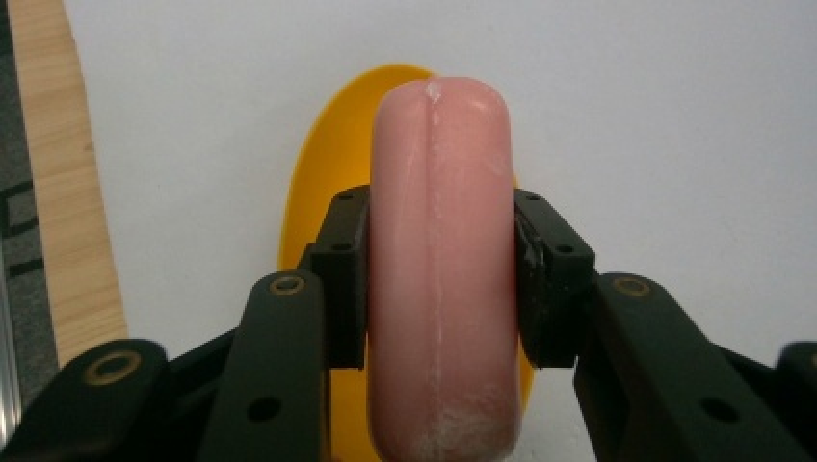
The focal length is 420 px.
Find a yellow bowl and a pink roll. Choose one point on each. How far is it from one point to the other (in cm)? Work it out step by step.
Yellow bowl: at (336, 151), depth: about 13.6 cm
Pink roll: at (444, 366), depth: about 6.7 cm
Offset across the image: about 5.6 cm
Depth offset = 13.6 - 6.7 = 6.9 cm
Total distance = sqrt(offset across the image^2 + depth offset^2) = sqrt(5.6^2 + 6.9^2) = 8.9 cm
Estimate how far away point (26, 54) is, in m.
0.216
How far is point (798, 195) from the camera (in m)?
0.184
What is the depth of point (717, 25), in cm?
20.6
